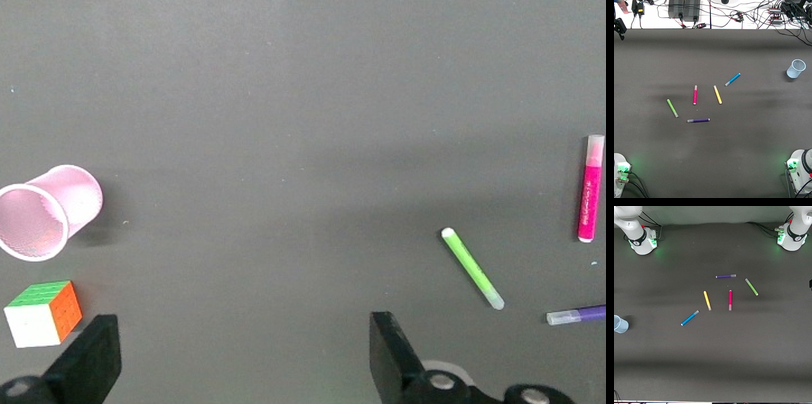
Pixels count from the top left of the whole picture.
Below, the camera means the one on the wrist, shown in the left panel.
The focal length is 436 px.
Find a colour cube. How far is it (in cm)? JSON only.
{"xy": [44, 311], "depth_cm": 54.5}
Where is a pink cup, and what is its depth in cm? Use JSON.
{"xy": [44, 218], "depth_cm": 53.3}
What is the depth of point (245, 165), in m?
0.54
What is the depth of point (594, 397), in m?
0.59
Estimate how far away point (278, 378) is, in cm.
62.1
